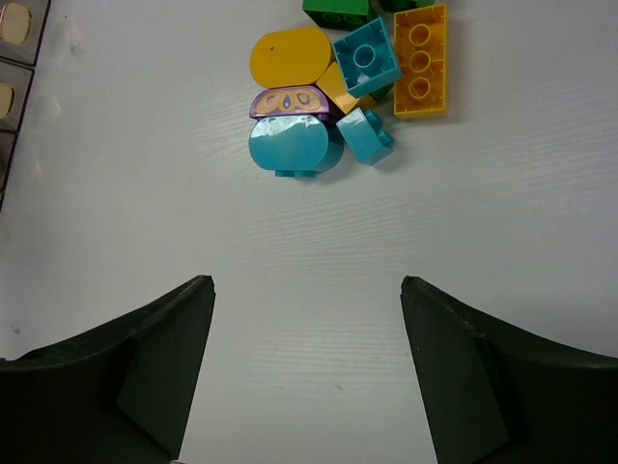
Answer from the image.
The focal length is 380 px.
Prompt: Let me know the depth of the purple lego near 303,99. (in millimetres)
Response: 255mm.

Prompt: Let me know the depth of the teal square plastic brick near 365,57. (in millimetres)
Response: 221mm.

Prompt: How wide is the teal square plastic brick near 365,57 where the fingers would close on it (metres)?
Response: 0.031m.

